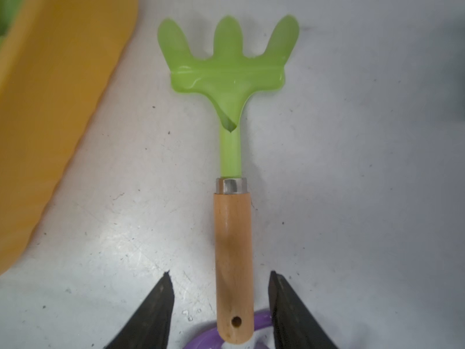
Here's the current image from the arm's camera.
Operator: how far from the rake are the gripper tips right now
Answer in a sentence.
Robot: The distance from the fingertips to the rake is 3.5 centimetres.
